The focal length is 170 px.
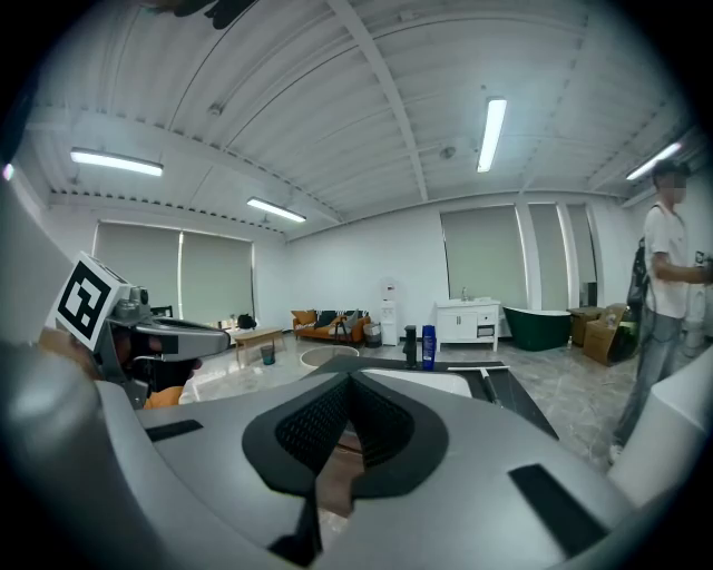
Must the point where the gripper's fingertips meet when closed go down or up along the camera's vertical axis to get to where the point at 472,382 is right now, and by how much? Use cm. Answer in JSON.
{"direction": "down", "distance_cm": 26.4}

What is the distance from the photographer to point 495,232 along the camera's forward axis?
96.25 inches

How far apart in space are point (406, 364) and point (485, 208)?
344.2 centimetres

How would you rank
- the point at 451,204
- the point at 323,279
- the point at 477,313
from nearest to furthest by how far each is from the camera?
the point at 477,313 < the point at 451,204 < the point at 323,279

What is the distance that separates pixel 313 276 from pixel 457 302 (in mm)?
3208

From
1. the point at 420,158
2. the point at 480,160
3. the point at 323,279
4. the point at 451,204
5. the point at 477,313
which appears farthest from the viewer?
the point at 323,279

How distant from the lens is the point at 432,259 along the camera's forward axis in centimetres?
293.8

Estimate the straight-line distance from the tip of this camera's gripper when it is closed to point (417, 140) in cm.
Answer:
247.9

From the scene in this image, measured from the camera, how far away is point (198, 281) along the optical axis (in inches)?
105.59

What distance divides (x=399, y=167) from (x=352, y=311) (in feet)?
9.23

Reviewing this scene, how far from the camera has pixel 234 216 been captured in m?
2.94

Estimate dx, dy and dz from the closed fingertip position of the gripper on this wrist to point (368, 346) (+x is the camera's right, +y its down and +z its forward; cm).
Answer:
(29.4, 101.6, 292.7)

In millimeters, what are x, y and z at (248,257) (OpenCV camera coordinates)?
(-2509, -771, 3665)

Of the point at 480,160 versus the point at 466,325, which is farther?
the point at 466,325

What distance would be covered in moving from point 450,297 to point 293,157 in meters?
3.32

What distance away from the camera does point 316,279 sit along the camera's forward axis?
4.09 metres

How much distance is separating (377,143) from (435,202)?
71.79 inches

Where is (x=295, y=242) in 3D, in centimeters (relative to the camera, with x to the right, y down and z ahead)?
(-157.4, -131.0, 442.4)

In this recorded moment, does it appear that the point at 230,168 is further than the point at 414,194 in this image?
No

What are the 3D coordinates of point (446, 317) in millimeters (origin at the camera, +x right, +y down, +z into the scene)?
(1458, 443, 2413)

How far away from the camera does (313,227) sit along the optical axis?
155.45 inches

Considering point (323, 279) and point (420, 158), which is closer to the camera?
point (420, 158)

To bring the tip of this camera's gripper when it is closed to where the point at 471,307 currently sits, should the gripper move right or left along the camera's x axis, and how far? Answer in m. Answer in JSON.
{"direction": "right", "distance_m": 1.812}

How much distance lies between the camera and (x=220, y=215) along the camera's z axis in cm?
274.8

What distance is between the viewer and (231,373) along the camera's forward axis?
195.6 cm

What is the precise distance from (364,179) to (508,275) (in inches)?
117.37

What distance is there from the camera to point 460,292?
2.76 metres
